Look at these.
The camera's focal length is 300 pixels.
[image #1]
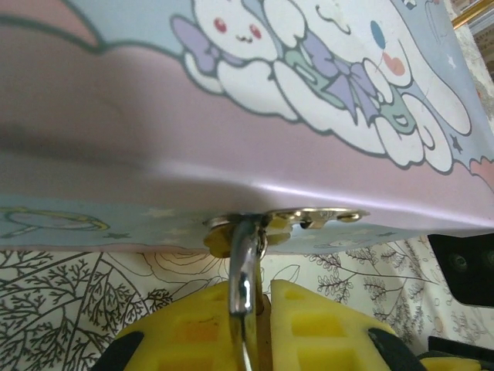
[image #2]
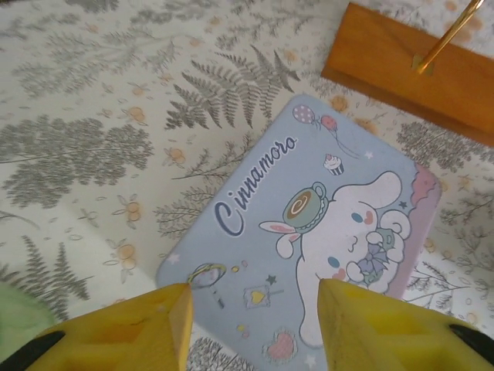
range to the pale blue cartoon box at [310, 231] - 18.7 centimetres
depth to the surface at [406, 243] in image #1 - 19.3 centimetres
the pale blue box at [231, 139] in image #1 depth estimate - 4.0 centimetres
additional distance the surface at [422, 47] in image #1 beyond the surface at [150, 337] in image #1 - 2.5 centimetres
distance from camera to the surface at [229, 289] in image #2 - 16.7 centimetres
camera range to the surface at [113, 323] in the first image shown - 8.6 centimetres
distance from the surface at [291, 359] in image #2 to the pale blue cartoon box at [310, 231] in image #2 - 7.1 centimetres
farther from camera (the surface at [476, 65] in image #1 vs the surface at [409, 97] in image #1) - the surface at [476, 65] in image #1
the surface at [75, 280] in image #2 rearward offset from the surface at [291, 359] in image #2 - 6.6 centimetres
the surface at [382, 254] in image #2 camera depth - 18.9 centimetres
